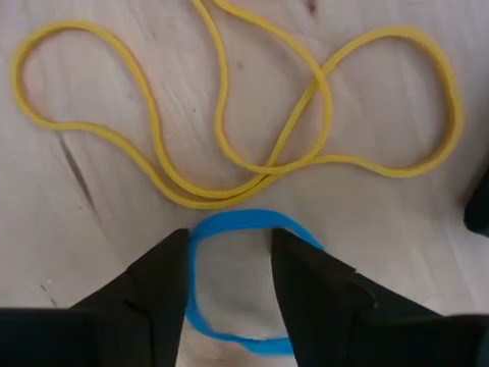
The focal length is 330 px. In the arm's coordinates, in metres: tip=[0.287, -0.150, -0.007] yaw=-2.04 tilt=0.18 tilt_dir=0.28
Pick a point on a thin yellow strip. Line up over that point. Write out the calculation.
Thin yellow strip: at (214, 199)
Spot straight below the gripper: (229, 243)
Gap right in the image ≈ -0.005 m
Gap up in the image ≈ 0.015 m
Image right, in the arm's axes = (cos(yaw), sin(yaw)) = (cos(-2.04), sin(-2.04)) = (-0.452, -0.892)
Image up, in the arm's axes = (-sin(yaw), cos(yaw)) = (0.892, -0.452)
Move = gap right × image right + gap up × image up = -0.005 × (-0.452, -0.892) + 0.015 × (0.892, -0.452) = (0.016, -0.002) m
Target = tip + move = (0.287, -0.150) + (0.016, -0.002) = (0.303, -0.152) m
Distance to move = √(0.016² + (-0.002)²) = 0.016 m
Already lined up (within 0.02 m)? 0.016 < 0.02, so yes
